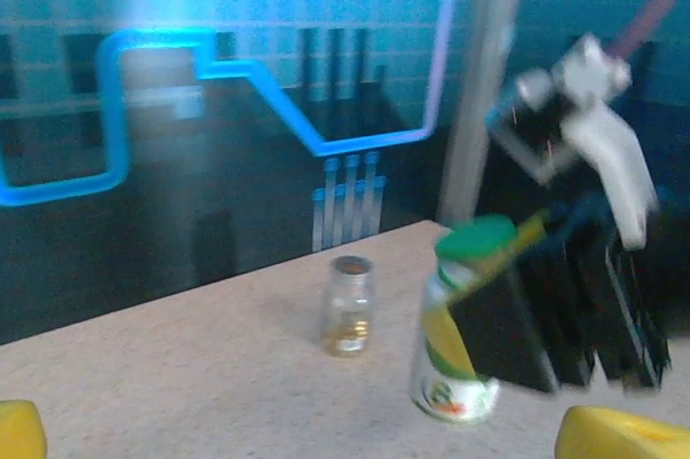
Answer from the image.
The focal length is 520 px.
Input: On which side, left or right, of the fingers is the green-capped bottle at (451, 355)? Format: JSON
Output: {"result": "right"}
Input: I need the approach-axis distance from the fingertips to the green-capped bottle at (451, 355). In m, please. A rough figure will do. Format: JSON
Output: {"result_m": 0.14}
